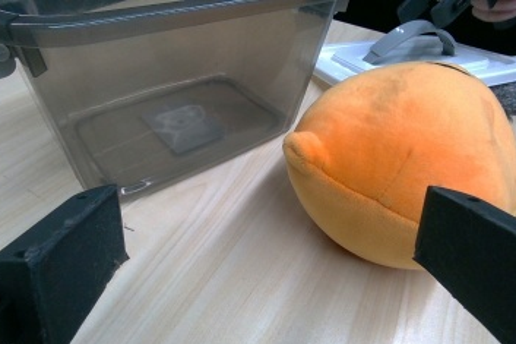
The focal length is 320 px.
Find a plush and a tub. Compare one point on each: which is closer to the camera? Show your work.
Plush: at (405, 163), depth ≈ 14.3 cm
Tub: at (152, 95), depth ≈ 17.8 cm
Comparison: 14.3 < 17.8
Answer: plush
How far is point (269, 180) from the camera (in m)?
0.250
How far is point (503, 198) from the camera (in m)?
0.141
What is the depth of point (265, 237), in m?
0.212
